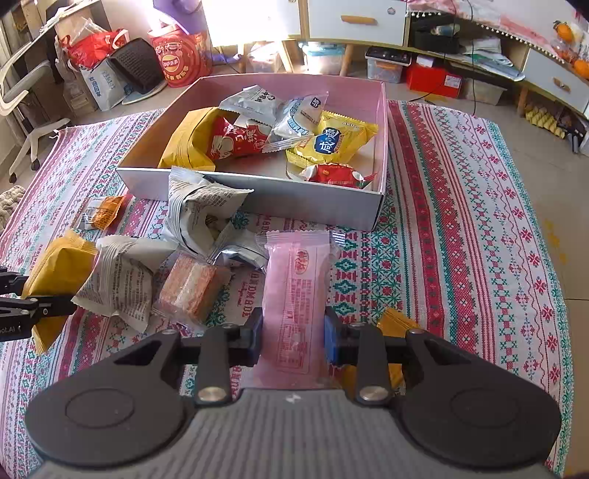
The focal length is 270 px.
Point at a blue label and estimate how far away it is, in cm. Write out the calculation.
Position in the image: (326, 142)
Edge pixels: (315, 138), (339, 142)
Apparent span = √((339 − 315)² + (142 − 138)²) = 24 px
Real span ≈ 2.2 cm
Distance = focal length × real span ÷ apparent span = 270 × 2.2 ÷ 24 = 24.8 cm
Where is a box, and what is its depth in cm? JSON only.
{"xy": [434, 80], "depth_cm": 85.7}
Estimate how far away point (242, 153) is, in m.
0.26
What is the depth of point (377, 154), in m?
0.24
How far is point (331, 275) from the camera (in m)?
0.20
